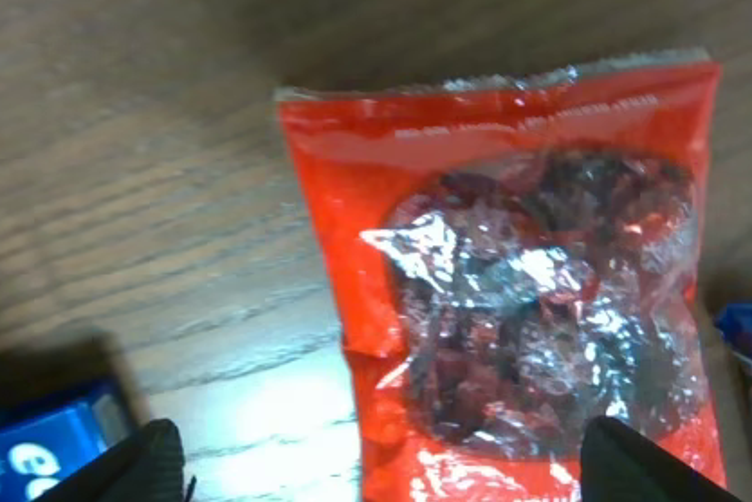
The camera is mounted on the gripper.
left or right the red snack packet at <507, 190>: Right.
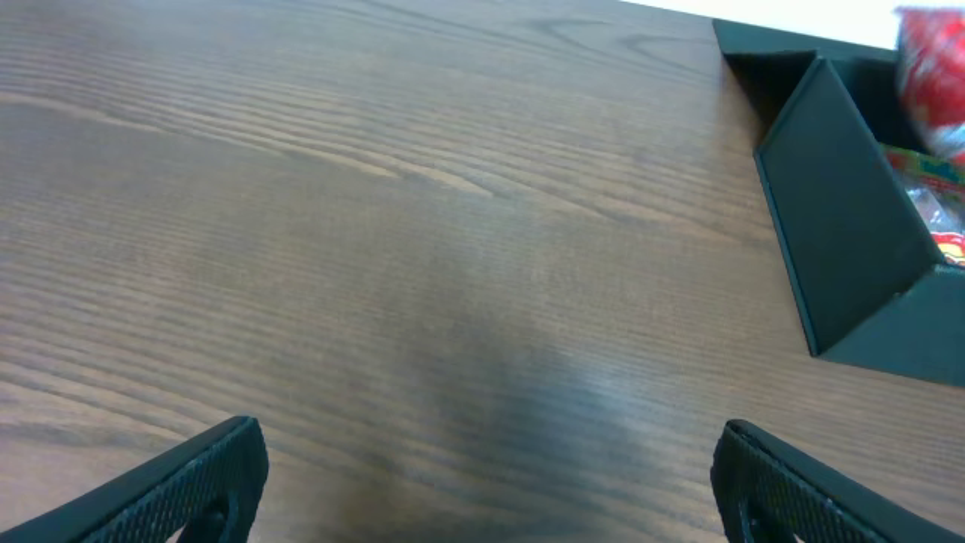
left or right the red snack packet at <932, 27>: Right.
